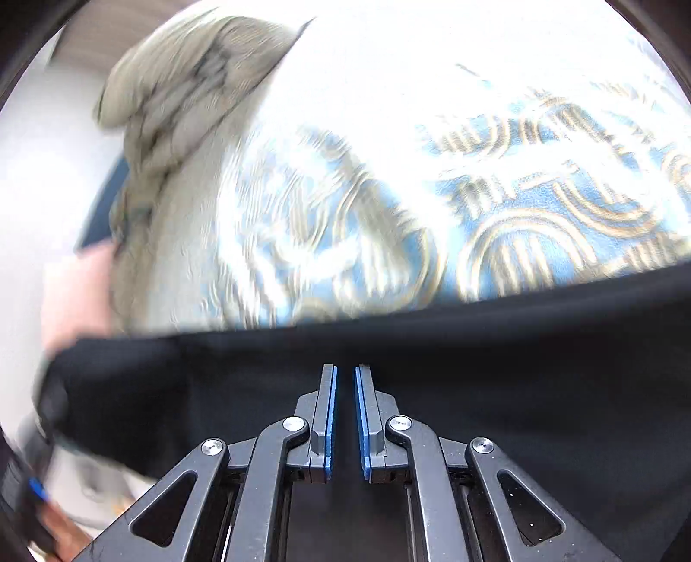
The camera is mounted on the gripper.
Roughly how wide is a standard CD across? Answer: About 12 centimetres
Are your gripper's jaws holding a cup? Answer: No, no cup.
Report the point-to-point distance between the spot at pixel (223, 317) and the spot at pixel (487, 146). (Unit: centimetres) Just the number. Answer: 21.3
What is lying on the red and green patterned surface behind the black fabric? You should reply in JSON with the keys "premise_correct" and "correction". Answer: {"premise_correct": false, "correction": "The patterned surface behind the black fabric is blue and white with golden-brown curved lines, not red and green."}
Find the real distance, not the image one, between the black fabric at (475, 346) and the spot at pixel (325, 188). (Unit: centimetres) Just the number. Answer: 12.7
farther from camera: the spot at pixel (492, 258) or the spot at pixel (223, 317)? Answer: spot at pixel (223, 317)
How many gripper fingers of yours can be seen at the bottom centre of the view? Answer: Two
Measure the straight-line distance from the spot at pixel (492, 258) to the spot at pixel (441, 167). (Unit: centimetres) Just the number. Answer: 5.1
